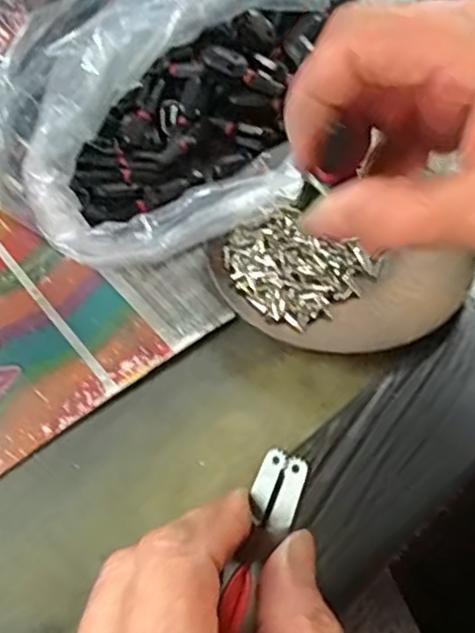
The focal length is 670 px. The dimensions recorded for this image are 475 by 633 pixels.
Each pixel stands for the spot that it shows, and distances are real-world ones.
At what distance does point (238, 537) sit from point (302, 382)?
118 millimetres

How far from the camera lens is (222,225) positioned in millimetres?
293

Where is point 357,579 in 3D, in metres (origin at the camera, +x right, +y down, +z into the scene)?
(0.042, 0.092, 0.233)

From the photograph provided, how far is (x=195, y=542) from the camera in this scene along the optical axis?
151 mm

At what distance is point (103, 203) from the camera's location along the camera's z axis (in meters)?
0.308

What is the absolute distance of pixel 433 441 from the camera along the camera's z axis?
0.259 metres

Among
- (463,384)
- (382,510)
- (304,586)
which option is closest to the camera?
(304,586)

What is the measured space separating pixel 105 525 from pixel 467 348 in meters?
0.157

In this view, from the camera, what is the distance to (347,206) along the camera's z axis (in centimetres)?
19.9

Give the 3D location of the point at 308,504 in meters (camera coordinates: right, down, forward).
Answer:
(0.025, 0.067, 0.239)

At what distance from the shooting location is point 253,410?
0.272 m

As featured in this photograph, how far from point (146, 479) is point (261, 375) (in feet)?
0.210

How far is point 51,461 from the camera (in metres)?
0.260

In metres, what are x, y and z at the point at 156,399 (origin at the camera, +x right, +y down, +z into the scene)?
(-0.033, 0.035, 0.273)

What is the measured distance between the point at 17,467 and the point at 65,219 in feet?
0.330

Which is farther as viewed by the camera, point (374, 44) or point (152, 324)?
point (152, 324)

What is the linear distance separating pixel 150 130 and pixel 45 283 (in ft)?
0.319

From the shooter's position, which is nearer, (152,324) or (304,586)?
(304,586)

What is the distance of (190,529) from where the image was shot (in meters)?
0.154

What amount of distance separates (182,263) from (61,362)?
71 millimetres

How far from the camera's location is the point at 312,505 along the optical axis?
0.786 ft

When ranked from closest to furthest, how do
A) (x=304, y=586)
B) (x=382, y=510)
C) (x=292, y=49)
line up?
(x=304, y=586) → (x=382, y=510) → (x=292, y=49)
